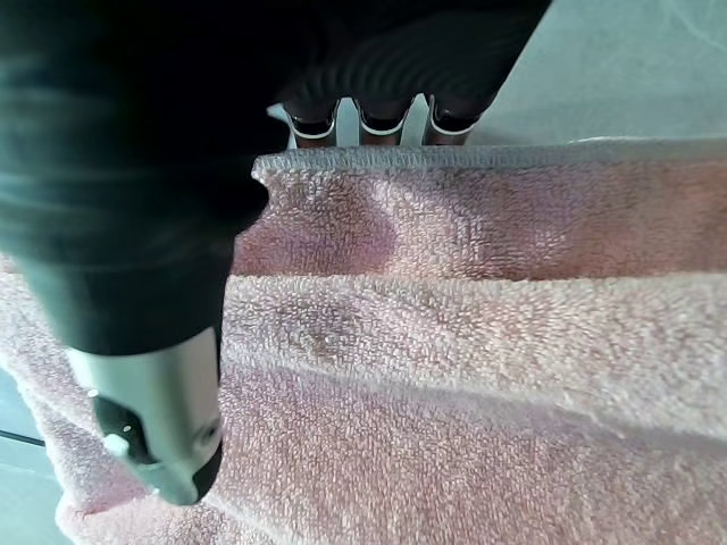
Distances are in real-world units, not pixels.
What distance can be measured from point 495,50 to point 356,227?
2.38 inches

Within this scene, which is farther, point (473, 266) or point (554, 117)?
point (554, 117)

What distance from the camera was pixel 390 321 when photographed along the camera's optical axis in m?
0.107

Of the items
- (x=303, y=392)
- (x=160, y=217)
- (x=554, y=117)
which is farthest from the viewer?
(x=554, y=117)

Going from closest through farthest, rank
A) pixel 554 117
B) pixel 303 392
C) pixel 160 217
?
pixel 160 217, pixel 303 392, pixel 554 117

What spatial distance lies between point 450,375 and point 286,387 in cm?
5.5

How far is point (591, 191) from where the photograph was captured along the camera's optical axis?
0.335 feet

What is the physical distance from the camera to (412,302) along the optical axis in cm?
10.6

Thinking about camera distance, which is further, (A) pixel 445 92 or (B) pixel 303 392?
(B) pixel 303 392

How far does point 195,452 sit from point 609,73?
22.4 centimetres

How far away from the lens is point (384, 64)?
6.9 centimetres

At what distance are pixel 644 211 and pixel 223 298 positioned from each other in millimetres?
116

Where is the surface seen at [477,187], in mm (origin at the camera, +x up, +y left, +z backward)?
(29, -39, -105)

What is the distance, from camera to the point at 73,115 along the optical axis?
1.62 inches

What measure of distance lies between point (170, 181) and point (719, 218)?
141 millimetres

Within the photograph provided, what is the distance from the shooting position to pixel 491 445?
0.398 ft

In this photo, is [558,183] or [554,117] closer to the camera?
[558,183]

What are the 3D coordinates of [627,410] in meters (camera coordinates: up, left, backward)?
(-0.034, -0.077, -0.097)

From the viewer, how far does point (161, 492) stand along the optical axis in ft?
0.252

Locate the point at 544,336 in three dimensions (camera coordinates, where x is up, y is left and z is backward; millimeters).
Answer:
(-14, -54, -98)

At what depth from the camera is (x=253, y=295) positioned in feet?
0.375

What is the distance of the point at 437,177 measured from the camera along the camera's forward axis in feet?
0.351

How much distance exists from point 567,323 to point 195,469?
3.90 inches
